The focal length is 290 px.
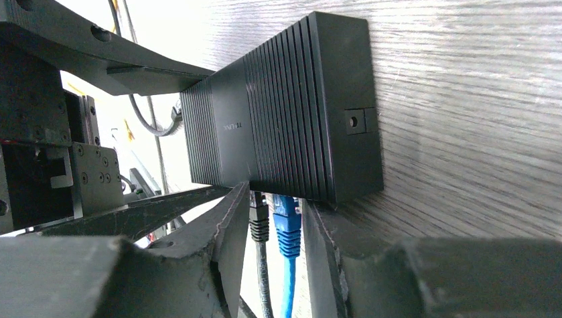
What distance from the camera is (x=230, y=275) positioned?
0.318 ft

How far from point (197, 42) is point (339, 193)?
189 mm

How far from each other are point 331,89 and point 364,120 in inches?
0.74

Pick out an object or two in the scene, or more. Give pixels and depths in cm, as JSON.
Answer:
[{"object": "switch", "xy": [283, 112], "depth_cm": 12.0}, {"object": "blue plug", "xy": [287, 226], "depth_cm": 14.1}, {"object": "black plug", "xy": [258, 219], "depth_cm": 16.4}]

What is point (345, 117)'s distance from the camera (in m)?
0.105

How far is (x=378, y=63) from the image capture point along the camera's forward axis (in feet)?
0.360

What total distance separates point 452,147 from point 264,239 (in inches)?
4.40

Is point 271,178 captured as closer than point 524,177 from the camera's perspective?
No

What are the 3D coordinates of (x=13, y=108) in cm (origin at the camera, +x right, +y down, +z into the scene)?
(-10.4, -2.0, 11.2)

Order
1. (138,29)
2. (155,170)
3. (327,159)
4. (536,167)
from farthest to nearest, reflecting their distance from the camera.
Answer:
(155,170) → (138,29) → (327,159) → (536,167)

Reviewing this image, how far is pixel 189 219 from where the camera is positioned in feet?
1.050

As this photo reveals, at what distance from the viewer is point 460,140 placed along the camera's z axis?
0.091 meters

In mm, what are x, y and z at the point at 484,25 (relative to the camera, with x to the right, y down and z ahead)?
(58, -38, 82)

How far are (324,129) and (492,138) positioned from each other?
0.050 metres

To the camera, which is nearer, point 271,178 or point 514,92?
point 514,92

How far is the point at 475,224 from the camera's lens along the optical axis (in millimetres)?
92

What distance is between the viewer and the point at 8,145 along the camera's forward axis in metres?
0.123

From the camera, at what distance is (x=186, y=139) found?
0.661 ft
